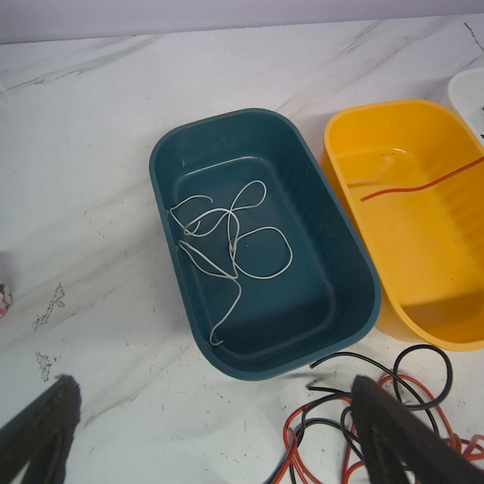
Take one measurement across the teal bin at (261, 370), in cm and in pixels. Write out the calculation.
Actual span ≈ 24.5 cm
Edge pixels: (217, 115), (306, 364)
Span in pixels = √((306 − 217)² + (364 − 115)²) = 264 px
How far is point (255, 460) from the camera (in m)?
0.237
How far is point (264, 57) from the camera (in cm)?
43.3
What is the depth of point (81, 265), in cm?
30.2
